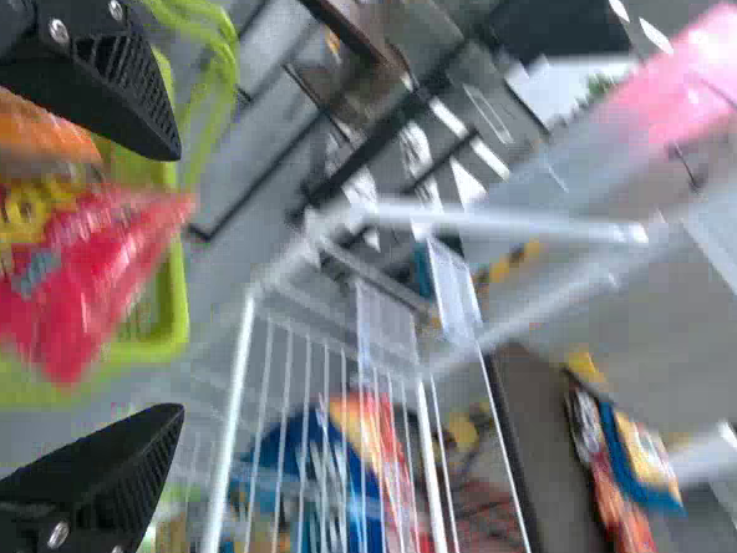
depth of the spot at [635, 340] 1.543 m
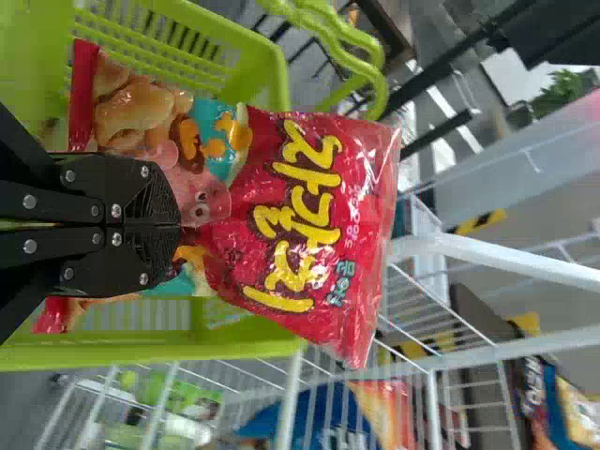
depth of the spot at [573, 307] 1.400 m
